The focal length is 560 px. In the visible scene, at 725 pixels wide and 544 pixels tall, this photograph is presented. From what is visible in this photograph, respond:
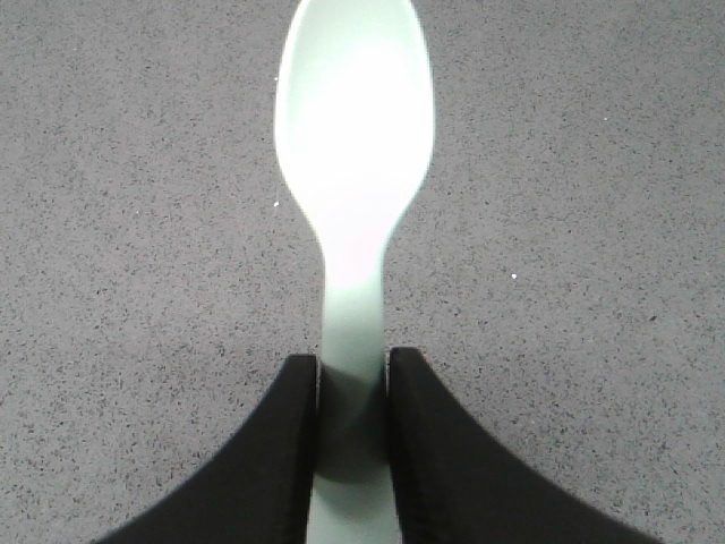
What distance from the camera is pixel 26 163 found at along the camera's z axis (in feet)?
1.59

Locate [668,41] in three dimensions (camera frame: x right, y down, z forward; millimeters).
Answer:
(315, -205, 561)

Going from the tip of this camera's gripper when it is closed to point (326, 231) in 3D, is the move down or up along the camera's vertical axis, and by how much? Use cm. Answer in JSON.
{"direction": "up", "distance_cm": 3.3}

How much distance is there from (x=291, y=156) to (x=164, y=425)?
12.91 inches

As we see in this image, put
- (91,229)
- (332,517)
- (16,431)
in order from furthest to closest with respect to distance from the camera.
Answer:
(91,229), (16,431), (332,517)

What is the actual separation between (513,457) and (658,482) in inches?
14.73

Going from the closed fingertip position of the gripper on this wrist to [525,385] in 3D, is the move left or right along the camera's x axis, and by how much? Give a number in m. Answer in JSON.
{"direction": "right", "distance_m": 0.125}

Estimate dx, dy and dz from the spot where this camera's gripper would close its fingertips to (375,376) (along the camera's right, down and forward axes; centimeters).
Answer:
(0.5, -0.4, -0.6)

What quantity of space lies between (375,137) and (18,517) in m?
0.38

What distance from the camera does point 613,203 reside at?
47.5 cm

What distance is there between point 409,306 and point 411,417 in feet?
1.12

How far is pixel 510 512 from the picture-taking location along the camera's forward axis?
6.3 centimetres

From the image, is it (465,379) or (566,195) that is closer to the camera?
(465,379)

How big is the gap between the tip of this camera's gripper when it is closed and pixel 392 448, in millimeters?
18

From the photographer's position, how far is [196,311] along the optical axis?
0.43 metres

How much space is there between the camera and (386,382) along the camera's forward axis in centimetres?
11.7

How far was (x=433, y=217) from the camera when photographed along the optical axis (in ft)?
1.53

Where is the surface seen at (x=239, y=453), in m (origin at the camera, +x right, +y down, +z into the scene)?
(-0.015, 0.029, 0.078)

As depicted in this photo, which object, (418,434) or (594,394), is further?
(594,394)

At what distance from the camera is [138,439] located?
385 millimetres

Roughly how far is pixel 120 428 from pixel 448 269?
26.4cm

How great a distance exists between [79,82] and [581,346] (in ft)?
1.61

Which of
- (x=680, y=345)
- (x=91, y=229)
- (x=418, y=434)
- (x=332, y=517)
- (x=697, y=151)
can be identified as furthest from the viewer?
(x=697, y=151)

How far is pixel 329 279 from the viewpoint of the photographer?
11.9 cm

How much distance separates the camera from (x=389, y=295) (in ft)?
1.42

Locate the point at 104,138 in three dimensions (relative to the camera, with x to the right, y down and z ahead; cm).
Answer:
(-21.7, -9.6, 49.7)

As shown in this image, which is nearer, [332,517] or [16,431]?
[332,517]
